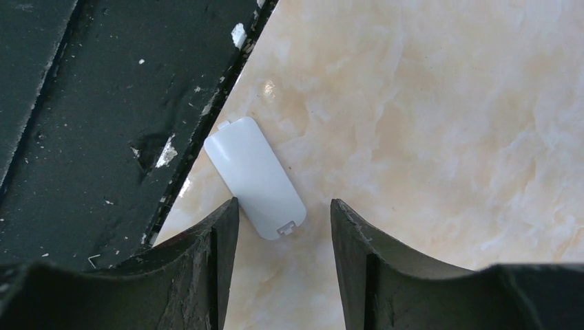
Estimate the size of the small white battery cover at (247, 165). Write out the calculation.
Real span ≈ 6.7 cm
Opposite edges: (222, 123), (288, 233)
Span in the image = √((288 − 222)² + (233 − 123)²) = 128 px
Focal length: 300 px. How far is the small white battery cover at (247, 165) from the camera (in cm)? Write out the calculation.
Distance = focal length × real span ÷ span in the image = 300 × 6.7 ÷ 128 = 15.7 cm
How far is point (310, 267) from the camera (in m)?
0.169
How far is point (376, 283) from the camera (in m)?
0.073
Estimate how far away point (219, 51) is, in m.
0.131
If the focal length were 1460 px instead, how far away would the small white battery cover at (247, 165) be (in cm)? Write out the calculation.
Distance = focal length × real span ÷ span in the image = 1460 × 6.7 ÷ 128 = 76.4 cm
